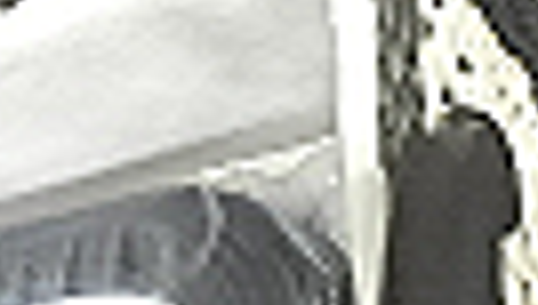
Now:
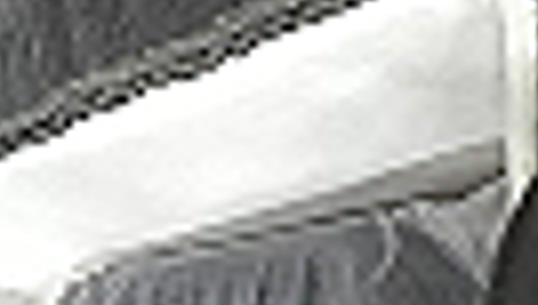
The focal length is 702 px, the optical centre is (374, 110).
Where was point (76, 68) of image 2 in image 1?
out of view
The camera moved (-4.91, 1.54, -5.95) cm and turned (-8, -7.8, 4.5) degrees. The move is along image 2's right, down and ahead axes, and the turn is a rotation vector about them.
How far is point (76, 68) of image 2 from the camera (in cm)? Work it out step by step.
Match in image 1: out of view, so can't triangulate
Estimated depth ≈ 59.8 cm
